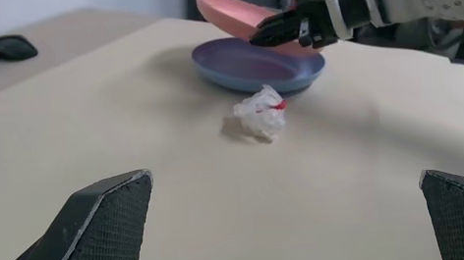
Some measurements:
- How wide is the white tissue where the fingers would close on it in inches? No need to be exact. Tell me briefly.
- Probably around 2 inches.
- please estimate depth for the white tissue
Use inches. No need to be exact. Answer in a sentence.
- That's 16 inches.
